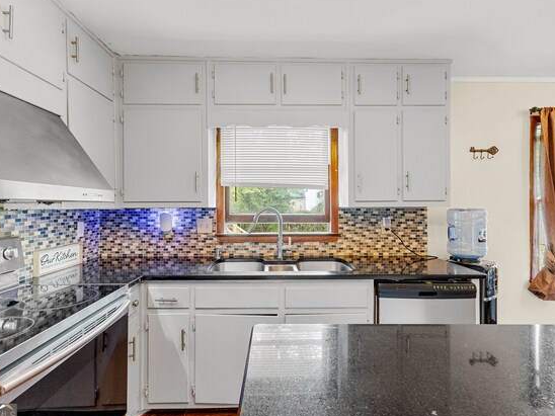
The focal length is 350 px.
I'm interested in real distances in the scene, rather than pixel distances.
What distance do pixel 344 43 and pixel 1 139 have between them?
1997 millimetres

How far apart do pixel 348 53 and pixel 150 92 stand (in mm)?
1445

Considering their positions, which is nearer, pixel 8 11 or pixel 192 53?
pixel 8 11

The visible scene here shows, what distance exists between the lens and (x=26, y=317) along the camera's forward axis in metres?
1.35

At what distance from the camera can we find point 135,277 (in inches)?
81.2

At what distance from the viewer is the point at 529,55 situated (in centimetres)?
251

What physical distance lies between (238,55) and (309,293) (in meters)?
1.73

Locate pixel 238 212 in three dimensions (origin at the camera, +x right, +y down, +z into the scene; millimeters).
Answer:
(-326, 34, 2888)

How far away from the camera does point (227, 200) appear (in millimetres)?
2878

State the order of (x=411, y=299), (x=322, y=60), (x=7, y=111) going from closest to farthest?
(x=7, y=111)
(x=411, y=299)
(x=322, y=60)

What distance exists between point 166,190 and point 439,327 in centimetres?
196

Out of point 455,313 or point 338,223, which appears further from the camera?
point 338,223

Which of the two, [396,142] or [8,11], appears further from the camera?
[396,142]

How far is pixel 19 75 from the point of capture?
1548 mm

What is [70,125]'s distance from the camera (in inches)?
76.0

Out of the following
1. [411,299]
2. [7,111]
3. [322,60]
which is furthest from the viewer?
[322,60]

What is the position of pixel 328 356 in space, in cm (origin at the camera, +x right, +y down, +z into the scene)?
(14, 40, 93)

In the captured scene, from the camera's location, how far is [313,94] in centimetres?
252

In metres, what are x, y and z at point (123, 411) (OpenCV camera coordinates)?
(-0.83, 1.09, 1.85)

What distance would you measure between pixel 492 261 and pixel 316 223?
1377 mm

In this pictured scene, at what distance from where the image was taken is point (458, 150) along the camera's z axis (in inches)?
115

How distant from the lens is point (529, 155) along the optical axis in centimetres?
293

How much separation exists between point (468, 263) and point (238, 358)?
5.72 feet
